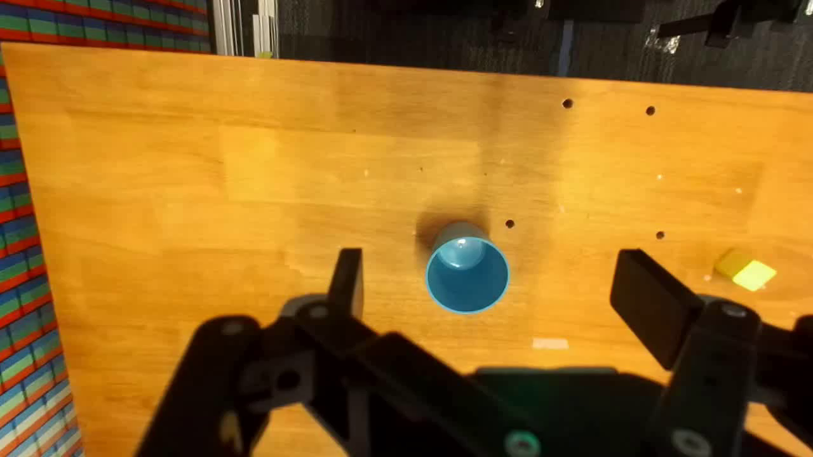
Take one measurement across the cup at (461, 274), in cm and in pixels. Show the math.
Actual span ≈ 8.3 cm
Endpoints: (425, 277), (509, 272)
Span in the image = √((509 − 425)² + (277 − 272)²) = 84 px
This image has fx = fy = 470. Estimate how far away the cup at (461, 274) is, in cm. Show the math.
Depth = focal length × actual span / span in the image = 470 × 8.3 / 84 = 46.4 cm
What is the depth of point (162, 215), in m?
0.520
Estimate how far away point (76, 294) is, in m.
0.558
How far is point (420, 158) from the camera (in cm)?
48.7
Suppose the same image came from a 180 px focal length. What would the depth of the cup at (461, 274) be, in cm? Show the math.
Depth = focal length × actual span / span in the image = 180 × 8.3 / 84 = 17.8 cm
